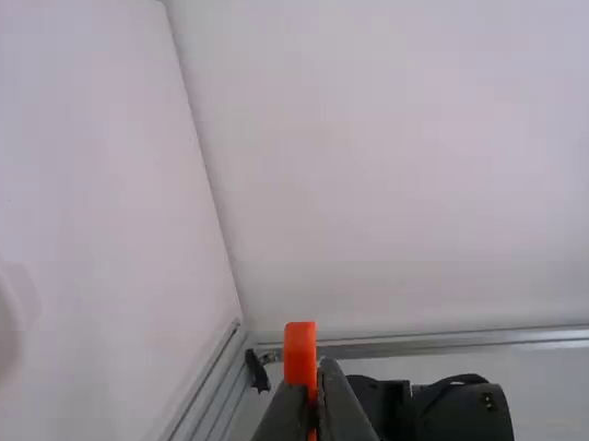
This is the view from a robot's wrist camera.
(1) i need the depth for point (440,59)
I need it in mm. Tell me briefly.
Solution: The camera's distance to point (440,59) comes out to 775 mm.
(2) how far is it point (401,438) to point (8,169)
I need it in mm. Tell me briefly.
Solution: The distance from point (401,438) to point (8,169) is 466 mm.
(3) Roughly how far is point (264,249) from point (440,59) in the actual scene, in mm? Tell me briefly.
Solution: The distance of point (264,249) from point (440,59) is about 533 mm.
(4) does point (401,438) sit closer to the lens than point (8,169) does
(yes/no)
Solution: Yes
